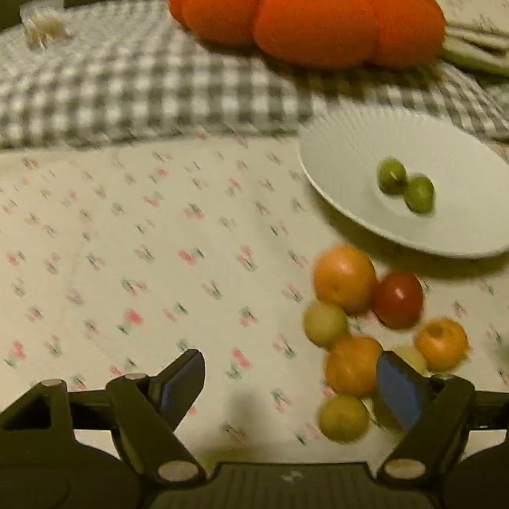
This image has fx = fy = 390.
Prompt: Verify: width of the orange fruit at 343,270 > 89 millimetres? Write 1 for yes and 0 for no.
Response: 0

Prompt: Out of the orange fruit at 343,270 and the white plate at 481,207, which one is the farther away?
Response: The white plate

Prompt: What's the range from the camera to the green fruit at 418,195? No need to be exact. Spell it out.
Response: Three hundred eleven millimetres

